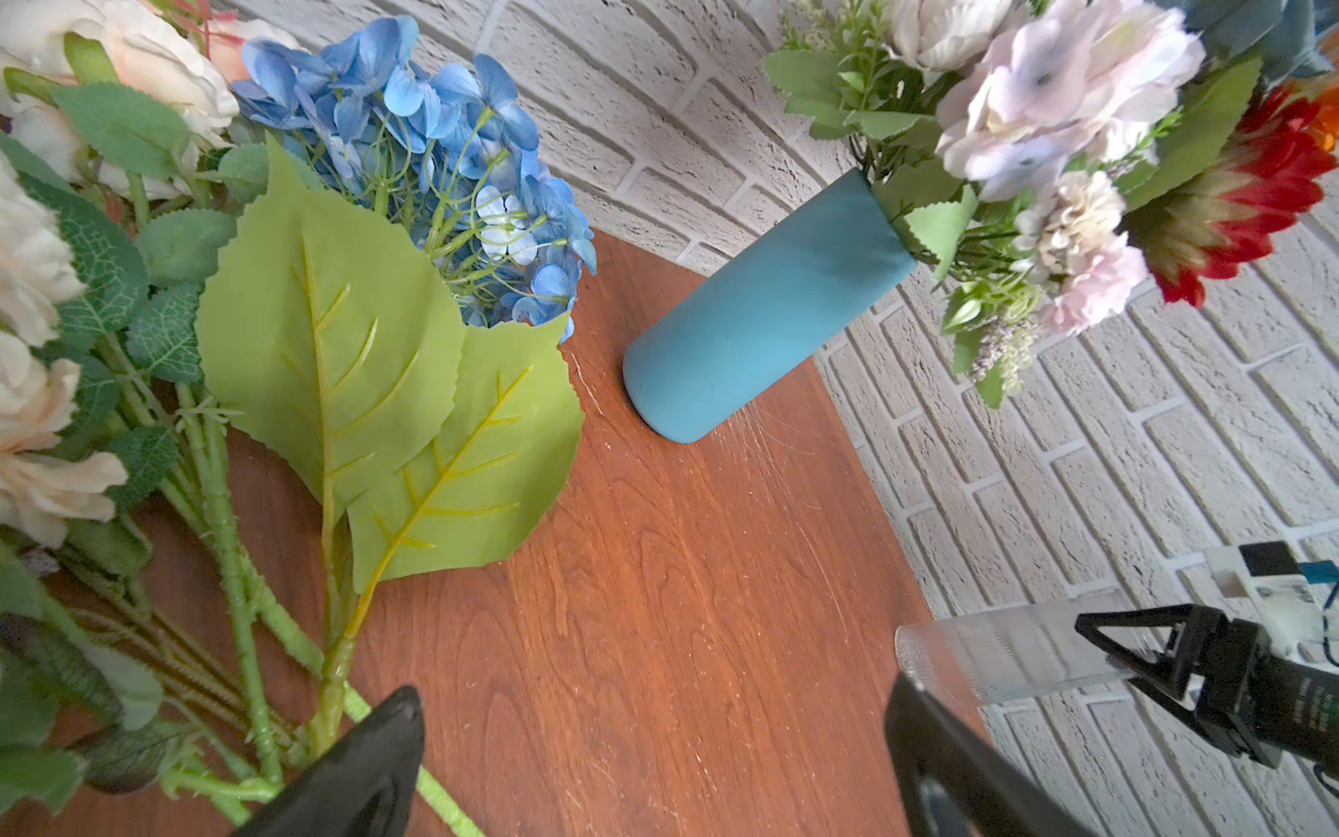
The blue vase and the blue hydrangea at [425, 144]: which is further from the camera?
the blue vase
What is the longest dimension of the blue vase in meters? Roughly is fine.
about 0.21 meters
What does the blue vase measure across in meters? Roughly is fine.
about 0.08 meters
Measure the blue hydrangea at [425, 144] to the blue vase at [830, 259], straight line. Give it in meters. Roughly is fine.
about 0.23 meters
